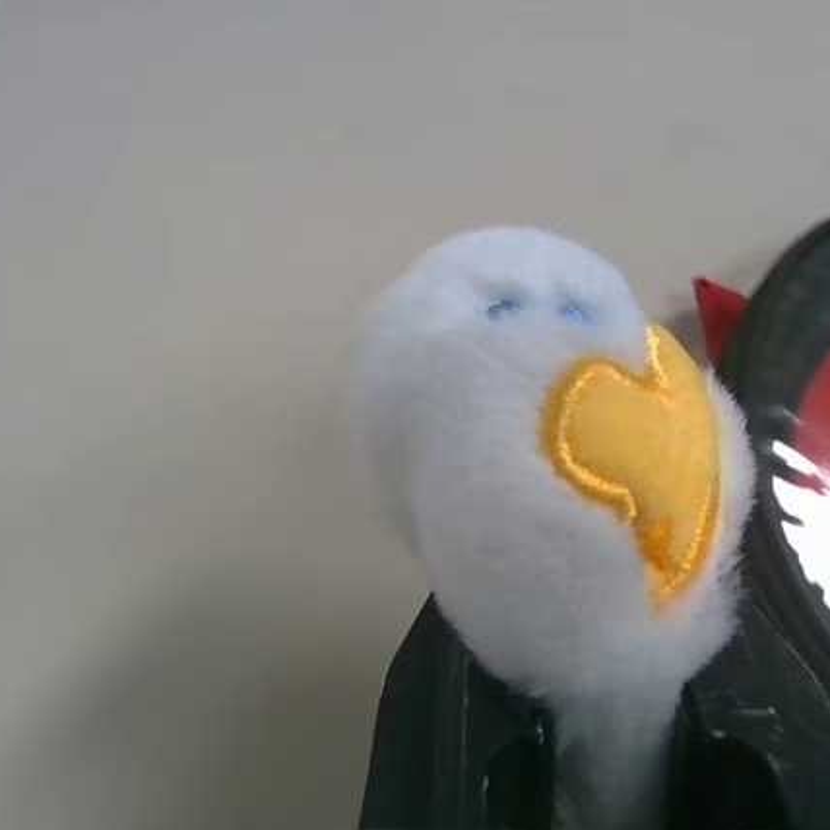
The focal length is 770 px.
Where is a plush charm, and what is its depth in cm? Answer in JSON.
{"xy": [563, 466], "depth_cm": 6.1}
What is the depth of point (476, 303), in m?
0.071
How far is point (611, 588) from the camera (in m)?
0.061
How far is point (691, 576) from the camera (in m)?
0.065
